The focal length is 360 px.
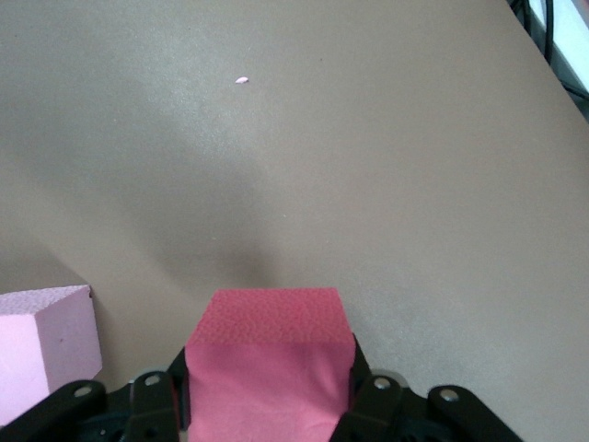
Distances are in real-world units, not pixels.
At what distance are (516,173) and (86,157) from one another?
1.031 ft

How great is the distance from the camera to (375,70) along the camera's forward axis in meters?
0.255

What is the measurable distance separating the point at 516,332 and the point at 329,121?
219 mm

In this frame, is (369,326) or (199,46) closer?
(199,46)

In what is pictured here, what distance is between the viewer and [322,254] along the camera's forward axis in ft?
0.863

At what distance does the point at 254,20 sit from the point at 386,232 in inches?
6.97

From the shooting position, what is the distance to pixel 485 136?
26.3 centimetres

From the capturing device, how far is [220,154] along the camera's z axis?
0.831 feet

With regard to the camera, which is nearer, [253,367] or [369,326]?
[253,367]

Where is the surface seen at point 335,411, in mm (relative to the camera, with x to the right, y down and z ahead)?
(13, 65, 124)

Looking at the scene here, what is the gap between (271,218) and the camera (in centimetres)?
25.9

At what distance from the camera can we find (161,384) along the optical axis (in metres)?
0.111

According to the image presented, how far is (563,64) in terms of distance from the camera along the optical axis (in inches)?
10.55

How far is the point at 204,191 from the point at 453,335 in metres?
0.217

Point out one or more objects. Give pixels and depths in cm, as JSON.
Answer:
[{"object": "crimson block", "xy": [267, 354], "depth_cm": 12.1}, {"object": "loose pink block", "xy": [41, 351], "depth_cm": 20.0}]

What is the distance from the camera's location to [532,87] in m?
0.262

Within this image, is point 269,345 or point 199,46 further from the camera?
point 199,46

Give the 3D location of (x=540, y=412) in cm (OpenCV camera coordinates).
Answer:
(19.5, 15.0, 28.4)
